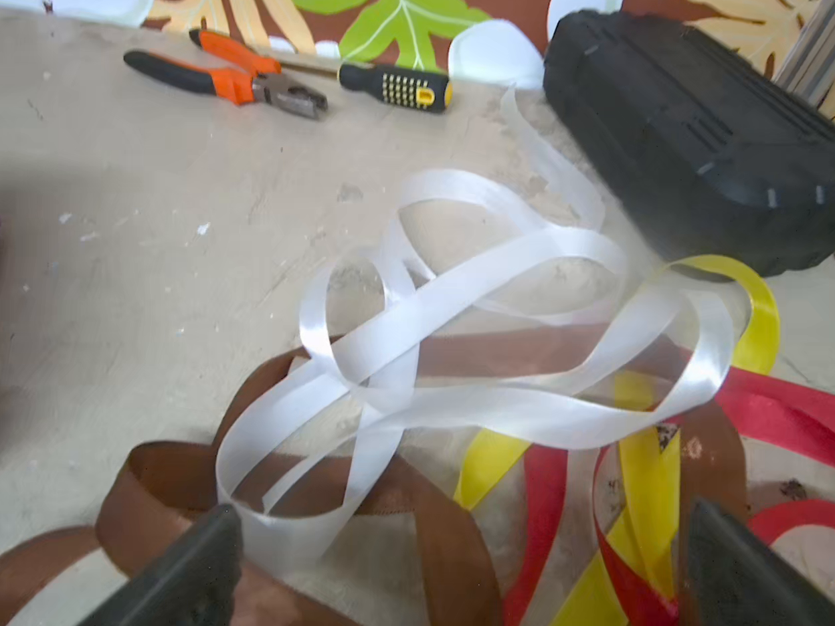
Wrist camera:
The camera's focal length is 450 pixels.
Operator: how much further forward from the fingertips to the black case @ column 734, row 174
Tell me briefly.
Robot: Something like 0.177 m.
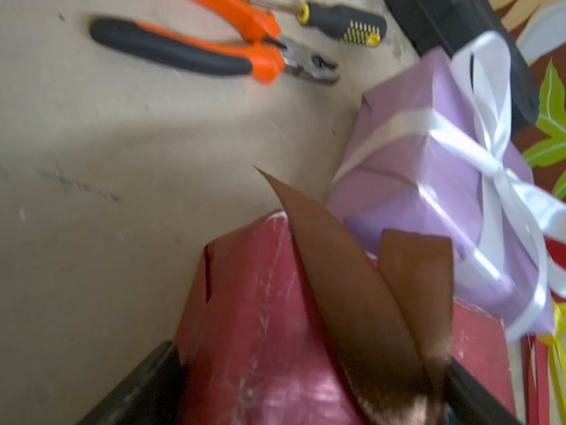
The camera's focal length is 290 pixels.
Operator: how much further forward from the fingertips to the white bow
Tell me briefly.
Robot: Something like 0.084 m.
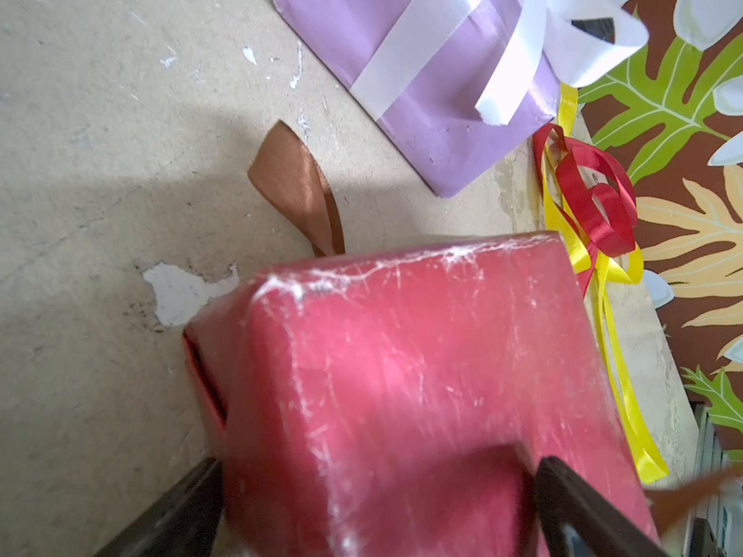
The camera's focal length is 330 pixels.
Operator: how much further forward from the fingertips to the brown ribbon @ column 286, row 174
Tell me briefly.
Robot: Something like 0.090 m.
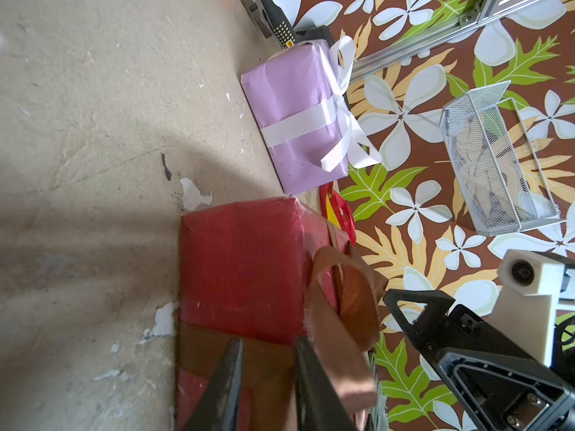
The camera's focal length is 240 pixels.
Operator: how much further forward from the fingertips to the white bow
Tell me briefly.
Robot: Something like 0.205 m.
